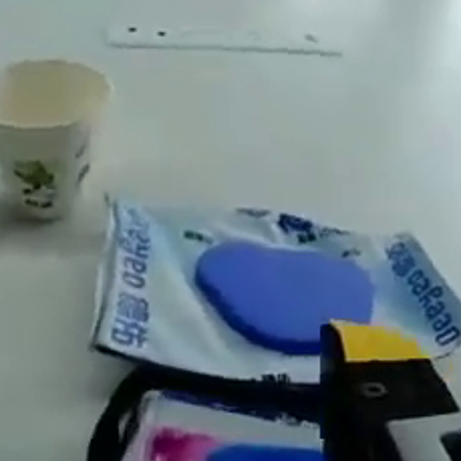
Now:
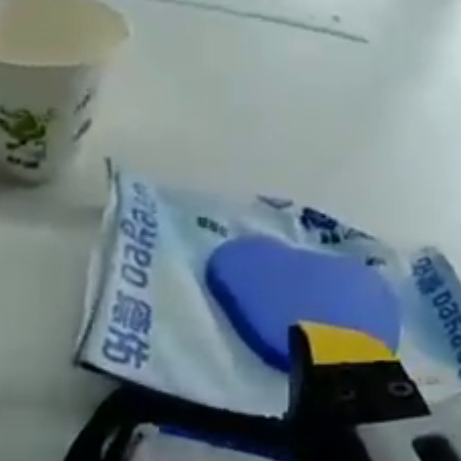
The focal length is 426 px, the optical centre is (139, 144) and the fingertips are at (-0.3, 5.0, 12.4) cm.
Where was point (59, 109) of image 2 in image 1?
[62, 158]
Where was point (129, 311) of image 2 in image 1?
[131, 306]
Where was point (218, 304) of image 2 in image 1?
[205, 297]
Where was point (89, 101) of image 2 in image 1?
[85, 149]
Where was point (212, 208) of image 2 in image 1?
[198, 223]
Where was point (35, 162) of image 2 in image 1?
[49, 202]
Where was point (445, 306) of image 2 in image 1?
[418, 283]
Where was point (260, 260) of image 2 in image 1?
[243, 261]
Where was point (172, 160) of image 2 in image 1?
[164, 186]
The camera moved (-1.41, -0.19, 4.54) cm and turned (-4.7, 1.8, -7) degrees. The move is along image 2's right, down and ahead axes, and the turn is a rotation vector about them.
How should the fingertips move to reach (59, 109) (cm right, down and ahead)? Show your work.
In image 1: (62, 158)
Lens distortion: too large to triangulate
Estimated depth ≈ 17.7 cm
Right of the camera = (x - centre x) × depth / focal length = (59 - 139) × 17.7 / 426 = -3.3 cm
Down from the camera = (y - centre y) × depth / focal length = (109 - 144) × 17.7 / 426 = -1.5 cm
From the fingertips = (right, down, depth) - fingertips = (-3.3, -1.5, 17.7) - (-0.3, 5.0, 12.4) = (-3.0, -6.5, 5.3) cm
Between the fingers? no
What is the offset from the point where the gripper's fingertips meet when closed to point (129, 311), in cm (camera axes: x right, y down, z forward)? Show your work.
In image 1: (131, 306)
Lens distortion: small
Corrected for the turn = (131, 306) rotated by (4.7, -1.8, 7) degrees = (101, 265)
Parallax in y = 265 - 311 = -46 px
Pixels from centre = 265 - 144 = 121 px
Depth = (focal length × move down - pixels from centre × move ahead) / parallax = (426 × (-0.19) - 121 × 4.54) / (-46) = (-80.94 - 549.34) / (-46) = -630.28 / (-46) = 13.7 cm
Right of the camera ≈ -0.3 cm
Down from the camera ≈ 5.7 cm
From the fingertips = (right, down, depth) - fingertips = (-0.3, 5.7, 13.7) - (-0.3, 5.0, 12.4) = (0.0, 0.7, 1.3) cm
Between the fingers? maybe
